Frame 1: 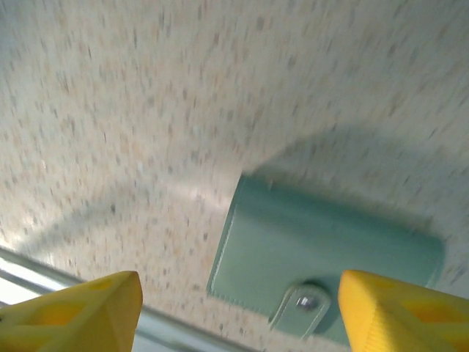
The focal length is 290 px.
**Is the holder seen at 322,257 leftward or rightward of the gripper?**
right

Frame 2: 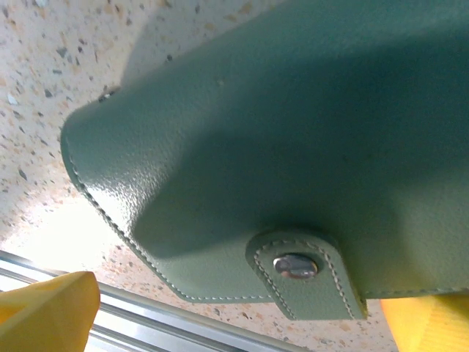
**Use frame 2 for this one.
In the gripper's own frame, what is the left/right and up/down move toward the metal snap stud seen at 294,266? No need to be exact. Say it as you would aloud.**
right by thirteen millimetres / up by twenty-four millimetres

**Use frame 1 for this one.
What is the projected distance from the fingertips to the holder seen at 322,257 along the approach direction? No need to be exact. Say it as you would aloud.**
fifty millimetres

